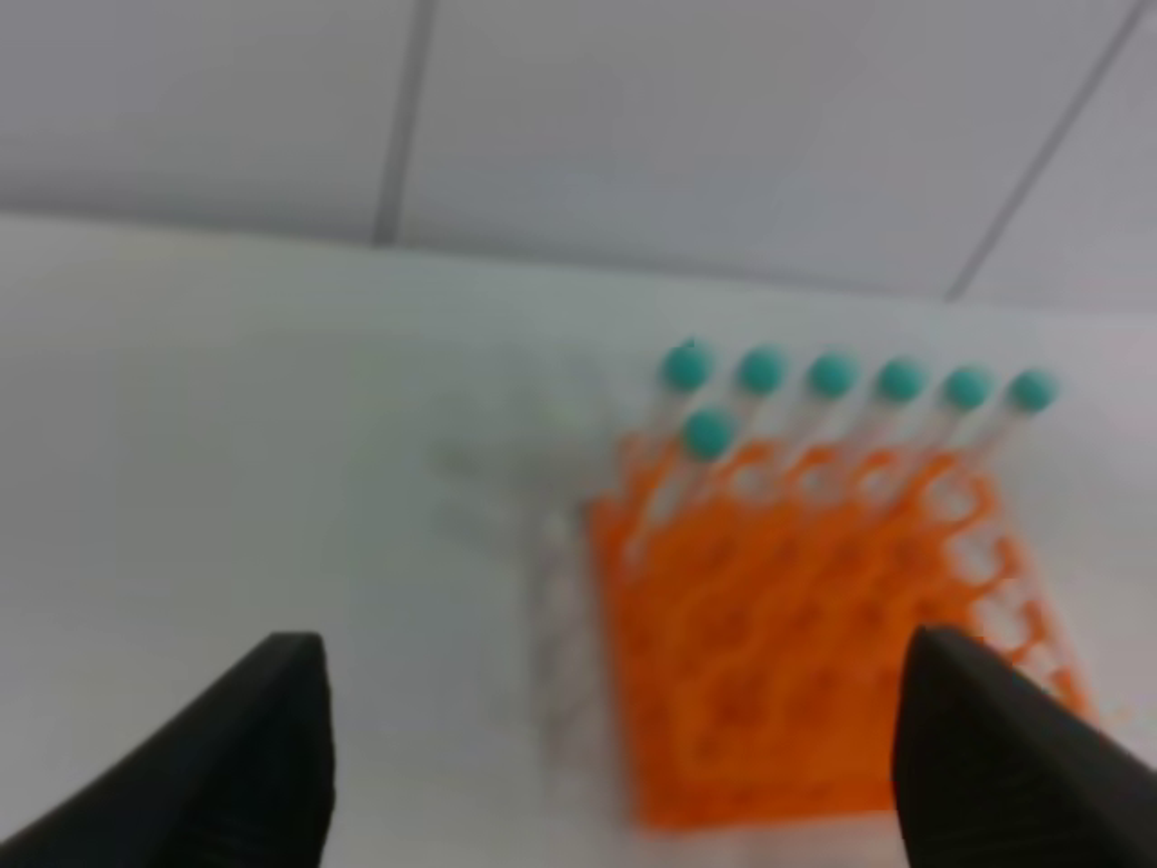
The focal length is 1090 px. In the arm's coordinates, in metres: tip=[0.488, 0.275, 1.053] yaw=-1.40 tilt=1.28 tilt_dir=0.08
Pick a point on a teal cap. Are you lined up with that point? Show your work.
Teal cap: pixel (709, 429)
Spot straight below the gripper: below the picture
Offset right in the picture ≈ 0.099 m
Offset up in the picture ≈ 0.270 m
Picture right, in the arm's axes = (cos(yaw), sin(yaw)) = (cos(-1.40), sin(-1.40)) = (0.170, -0.985)
Picture up, in the arm's axes = (-sin(yaw), cos(yaw)) = (0.985, 0.170)
Move = offset right · picture right + offset up · picture up = 0.099 · (0.170, -0.985) + 0.270 · (0.985, 0.170) = (0.283, -0.052) m
New position = tip + move = (0.488, 0.275) + (0.283, -0.052) = (0.771, 0.223) m
Length of the move = √(0.283² + (-0.052)²) = 0.288 m
Lined up (within 0.02 m)? 0.288 ≥ 0.02, so no
